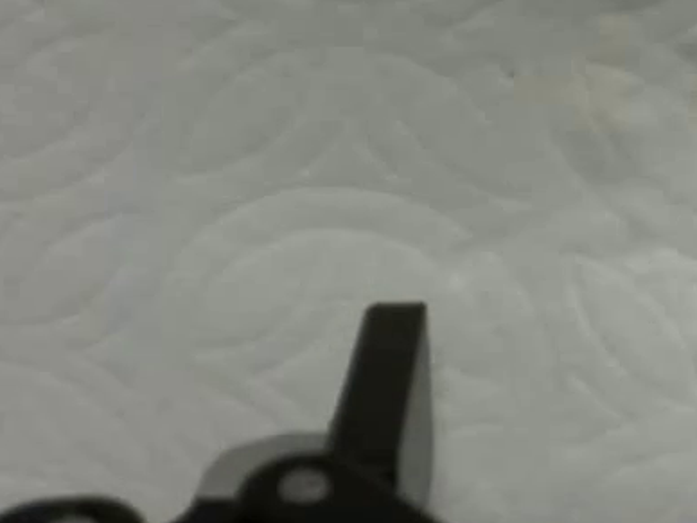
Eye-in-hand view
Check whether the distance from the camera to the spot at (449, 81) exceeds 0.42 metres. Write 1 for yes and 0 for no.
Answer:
0
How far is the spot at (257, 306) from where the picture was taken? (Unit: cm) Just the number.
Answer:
20.0
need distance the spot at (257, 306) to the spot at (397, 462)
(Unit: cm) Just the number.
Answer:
7.5
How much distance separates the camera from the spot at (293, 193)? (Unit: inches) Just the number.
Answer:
7.5
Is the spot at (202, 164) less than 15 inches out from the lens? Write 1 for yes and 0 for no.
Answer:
1
